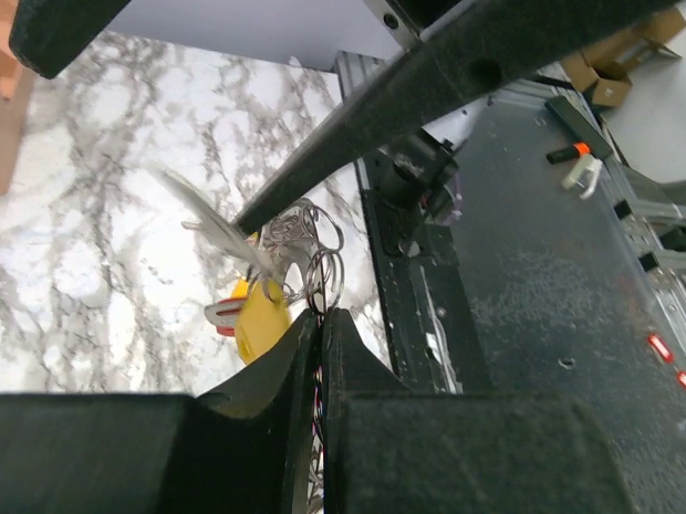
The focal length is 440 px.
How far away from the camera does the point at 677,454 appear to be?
0.573 meters

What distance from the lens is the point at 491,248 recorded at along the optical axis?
2.132 feet

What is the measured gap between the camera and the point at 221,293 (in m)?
0.482

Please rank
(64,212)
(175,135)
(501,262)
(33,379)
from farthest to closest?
(501,262), (175,135), (64,212), (33,379)

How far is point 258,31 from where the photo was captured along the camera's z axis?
0.698 m

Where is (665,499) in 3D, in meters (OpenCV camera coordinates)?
(0.405, 0.304, 0.533)

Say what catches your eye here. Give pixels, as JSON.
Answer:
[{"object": "yellow tag", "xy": [259, 323]}, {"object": "red tag", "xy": [224, 315]}]

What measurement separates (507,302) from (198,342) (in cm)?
41.4

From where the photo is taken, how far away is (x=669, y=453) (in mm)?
570

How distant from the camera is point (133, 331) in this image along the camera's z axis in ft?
1.419

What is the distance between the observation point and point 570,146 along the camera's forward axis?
0.854m

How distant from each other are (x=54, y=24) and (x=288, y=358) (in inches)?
3.78

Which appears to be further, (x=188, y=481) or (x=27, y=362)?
(x=27, y=362)

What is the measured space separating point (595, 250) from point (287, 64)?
2.022 ft

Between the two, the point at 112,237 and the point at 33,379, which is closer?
the point at 33,379

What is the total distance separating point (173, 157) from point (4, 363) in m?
0.290

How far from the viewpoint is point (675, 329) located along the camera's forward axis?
69.4 centimetres

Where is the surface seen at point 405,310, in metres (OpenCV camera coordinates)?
(0.079, 0.067, 0.548)
